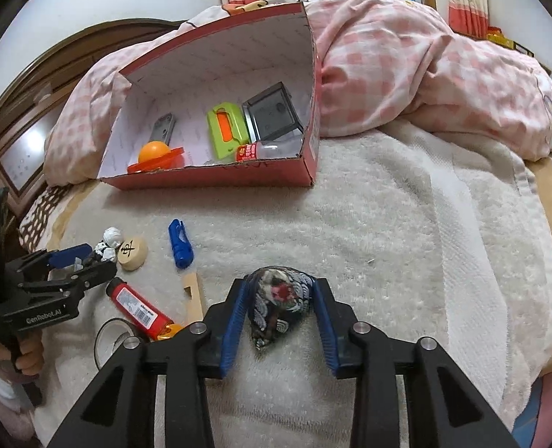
| closest to lens, the dark patterned beanbag at <279, 304> or the pink checked quilt at <430, 71> | dark patterned beanbag |
| distance from camera to the point at <205, 173> (cm) | 18.2 |
| farther target (the point at <198, 154>, the point at <226, 208>) | point at <198, 154> |
